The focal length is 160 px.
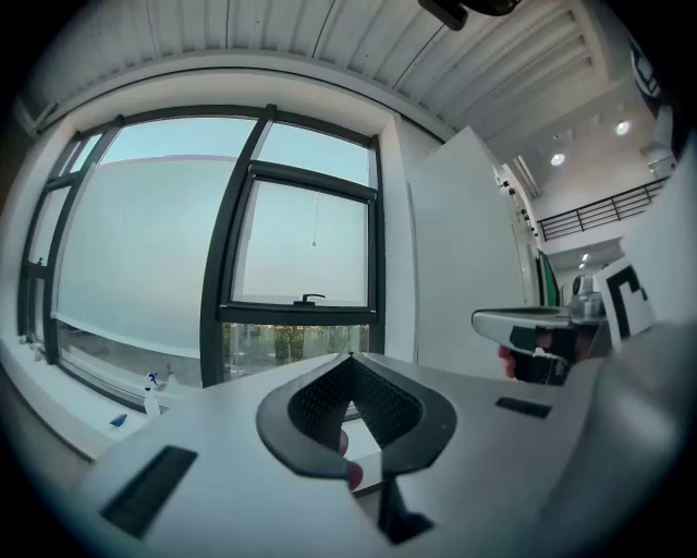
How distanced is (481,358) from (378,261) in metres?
0.73

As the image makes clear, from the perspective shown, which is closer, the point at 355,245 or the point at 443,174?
the point at 443,174

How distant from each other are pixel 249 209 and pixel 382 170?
976 millimetres

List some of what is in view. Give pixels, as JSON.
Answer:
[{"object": "cord", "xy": [315, 227]}]

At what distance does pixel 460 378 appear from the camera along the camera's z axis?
0.06 m

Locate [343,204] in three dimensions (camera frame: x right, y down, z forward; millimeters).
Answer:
(-27, -501, 1089)

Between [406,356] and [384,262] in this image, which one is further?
[384,262]

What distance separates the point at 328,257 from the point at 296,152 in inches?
33.23

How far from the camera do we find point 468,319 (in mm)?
477

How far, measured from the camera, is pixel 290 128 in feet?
3.36

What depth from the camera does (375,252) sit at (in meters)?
1.01

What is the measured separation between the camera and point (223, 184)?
762 millimetres

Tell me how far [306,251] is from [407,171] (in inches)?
30.86

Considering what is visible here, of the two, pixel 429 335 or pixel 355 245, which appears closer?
pixel 429 335

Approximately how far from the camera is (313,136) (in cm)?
109.1

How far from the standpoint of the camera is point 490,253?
16.71 inches

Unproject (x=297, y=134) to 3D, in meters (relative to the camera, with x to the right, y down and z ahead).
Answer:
(-0.395, -1.131, 1.041)

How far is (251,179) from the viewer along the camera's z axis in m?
0.79
